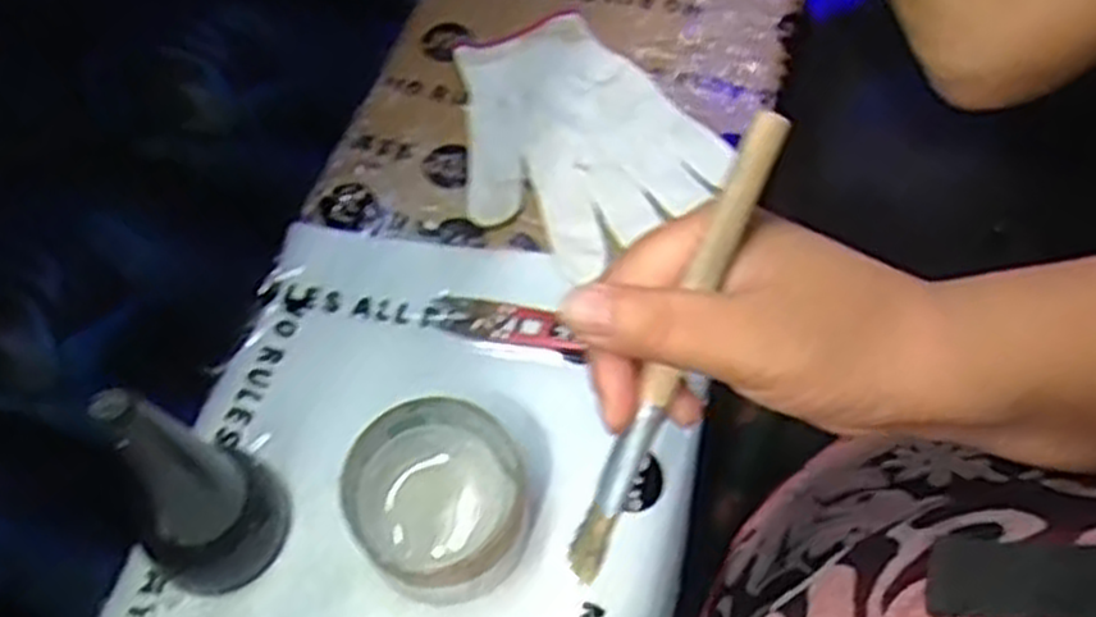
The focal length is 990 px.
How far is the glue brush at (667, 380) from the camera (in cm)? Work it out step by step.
Edge pixels: (775, 111), (575, 574)
Real size across the line of sight ~ 15.3 cm
Size in the image = sqrt((775 - 575)**2 + (574 - 111)**2) = 504 px
Distance from the camera = focal length * real size / size in the image = 990 * 15.3 / 504 = 30.1 cm
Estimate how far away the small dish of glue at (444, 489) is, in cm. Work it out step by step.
Edge pixels: (432, 397), (432, 603)
Real size across the line of sight ~ 9.8 cm
Size in the image = 603 - 397 = 206 px
Distance from the camera = focal length * real size / size in the image = 990 * 9.8 / 206 = 47.1 cm
